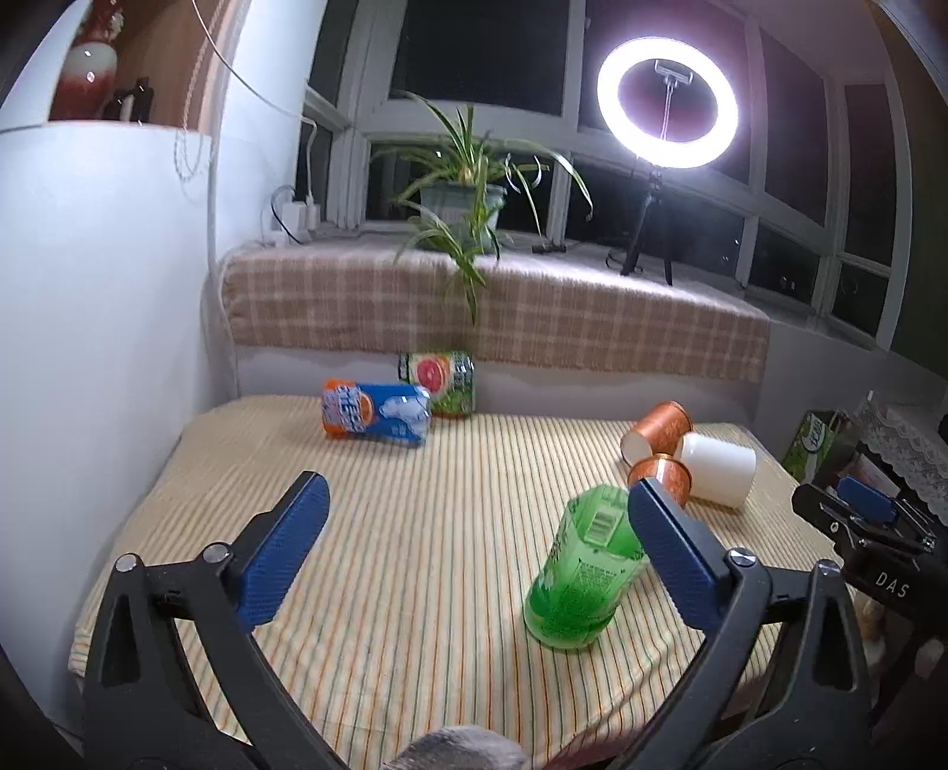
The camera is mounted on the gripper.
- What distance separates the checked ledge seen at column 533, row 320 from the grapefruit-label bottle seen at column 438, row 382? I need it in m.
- 0.154 meters
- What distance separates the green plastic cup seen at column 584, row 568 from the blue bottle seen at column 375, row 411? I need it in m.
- 0.284 meters
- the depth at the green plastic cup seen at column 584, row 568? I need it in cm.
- 17.0 centimeters
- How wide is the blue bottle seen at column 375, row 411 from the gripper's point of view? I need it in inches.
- 2.5 inches
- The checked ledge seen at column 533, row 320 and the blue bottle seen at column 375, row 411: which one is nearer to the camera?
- the blue bottle
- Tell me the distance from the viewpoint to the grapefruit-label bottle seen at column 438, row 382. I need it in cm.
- 44.7 centimeters
